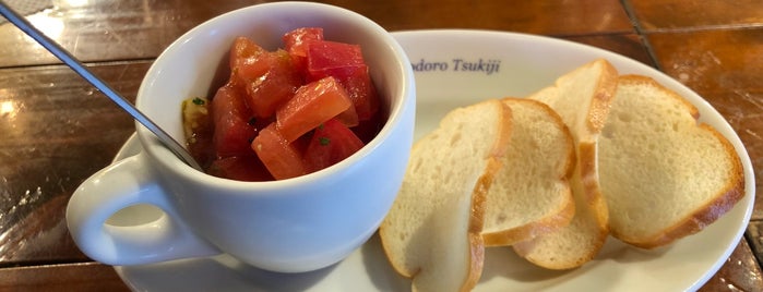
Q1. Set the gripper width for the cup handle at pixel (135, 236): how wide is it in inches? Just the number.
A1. 1.1

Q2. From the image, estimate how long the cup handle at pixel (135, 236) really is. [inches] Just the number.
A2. 1.7

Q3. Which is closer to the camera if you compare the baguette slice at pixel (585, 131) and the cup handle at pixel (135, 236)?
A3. cup handle

